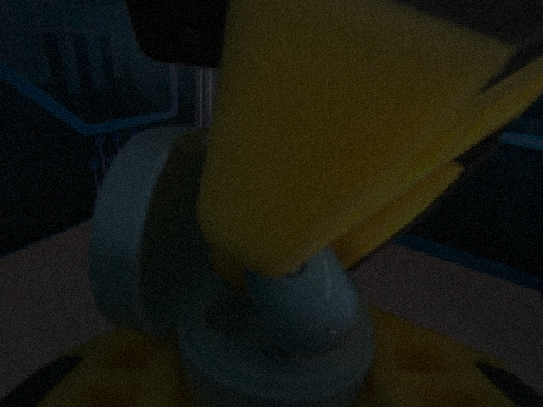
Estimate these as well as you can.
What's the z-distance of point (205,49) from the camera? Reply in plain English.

From the viewpoint of this photo, point (205,49) is 12.1 centimeters away.

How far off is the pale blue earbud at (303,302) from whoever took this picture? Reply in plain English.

The camera depth at the pale blue earbud at (303,302) is 4.5 centimeters.

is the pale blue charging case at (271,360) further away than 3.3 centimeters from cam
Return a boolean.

true

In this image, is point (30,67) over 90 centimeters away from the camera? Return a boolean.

false

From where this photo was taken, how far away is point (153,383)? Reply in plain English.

The camera's distance to point (153,383) comes out to 5.4 centimeters.

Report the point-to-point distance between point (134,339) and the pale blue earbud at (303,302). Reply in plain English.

The straight-line distance between point (134,339) and the pale blue earbud at (303,302) is 4.2 centimeters.

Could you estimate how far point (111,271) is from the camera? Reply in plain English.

The picture puts point (111,271) at a depth of 4.9 centimeters.

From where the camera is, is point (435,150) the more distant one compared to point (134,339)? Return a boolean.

false

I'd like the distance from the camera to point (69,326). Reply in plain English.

Point (69,326) lies at roughly 37.8 centimeters from the camera.

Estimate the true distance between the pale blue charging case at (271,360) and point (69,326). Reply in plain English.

The distance separating the pale blue charging case at (271,360) and point (69,326) is roughly 41.7 centimeters.

